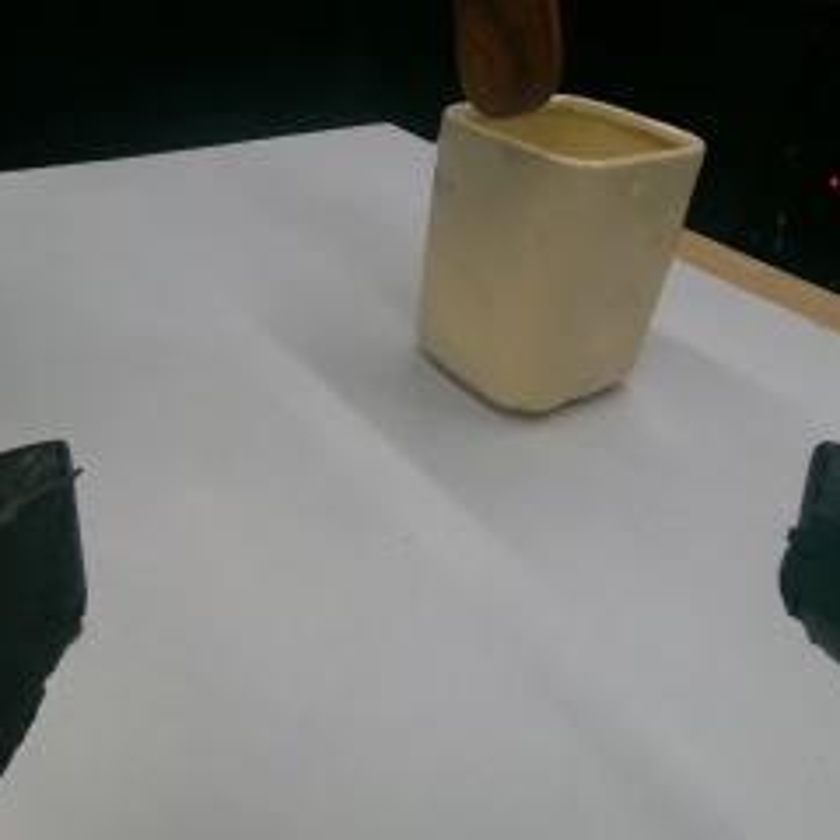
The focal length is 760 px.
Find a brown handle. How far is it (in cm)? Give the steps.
Pixel: (509, 36)
Opposite edges: (460, 59), (561, 59)
Apparent span = 561 - 460 = 101 px
True span ~ 3.5 cm
Distance from the camera = focal length * true span / apparent span = 760 * 3.5 / 101 = 26.3 cm
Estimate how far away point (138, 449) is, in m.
0.289
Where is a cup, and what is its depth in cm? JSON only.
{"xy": [565, 183], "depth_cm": 25.9}
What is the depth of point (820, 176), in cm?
171.0
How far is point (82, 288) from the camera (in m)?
0.386
